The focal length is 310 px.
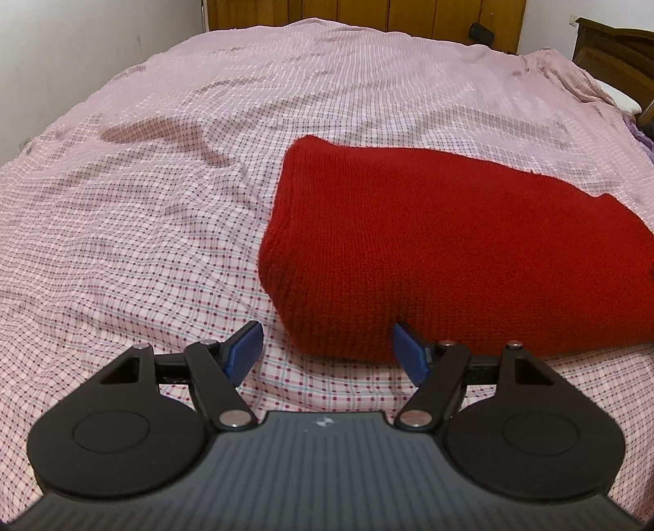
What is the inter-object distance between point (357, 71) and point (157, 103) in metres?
0.37

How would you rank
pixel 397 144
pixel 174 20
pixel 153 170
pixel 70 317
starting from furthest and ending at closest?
pixel 174 20 → pixel 397 144 → pixel 153 170 → pixel 70 317

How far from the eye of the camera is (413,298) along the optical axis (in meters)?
0.14

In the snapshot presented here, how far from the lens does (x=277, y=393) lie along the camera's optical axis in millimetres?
150

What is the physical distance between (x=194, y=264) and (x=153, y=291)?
36 mm

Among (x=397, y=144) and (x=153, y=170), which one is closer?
(x=153, y=170)

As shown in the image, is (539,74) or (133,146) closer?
(133,146)

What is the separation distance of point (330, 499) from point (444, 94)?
0.55m

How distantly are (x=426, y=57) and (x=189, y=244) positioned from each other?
0.79 meters

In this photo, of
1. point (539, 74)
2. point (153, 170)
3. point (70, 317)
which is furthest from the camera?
point (539, 74)

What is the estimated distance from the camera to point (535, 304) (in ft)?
0.45

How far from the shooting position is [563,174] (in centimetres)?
32.0

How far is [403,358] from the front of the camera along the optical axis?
0.393 ft

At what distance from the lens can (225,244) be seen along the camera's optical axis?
21.5 centimetres

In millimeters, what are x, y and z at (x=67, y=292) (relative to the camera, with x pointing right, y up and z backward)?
(-214, -28, -182)

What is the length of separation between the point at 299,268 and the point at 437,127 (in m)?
0.30

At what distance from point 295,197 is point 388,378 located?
0.12 metres

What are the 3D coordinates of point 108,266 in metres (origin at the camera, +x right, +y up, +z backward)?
(-0.175, -0.007, -0.199)

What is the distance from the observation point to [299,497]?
3.9cm

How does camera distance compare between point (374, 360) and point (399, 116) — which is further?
point (399, 116)

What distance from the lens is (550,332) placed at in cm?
13.7

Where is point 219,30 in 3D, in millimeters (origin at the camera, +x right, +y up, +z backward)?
(-488, 1019, -1032)

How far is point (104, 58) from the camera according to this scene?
1273 millimetres
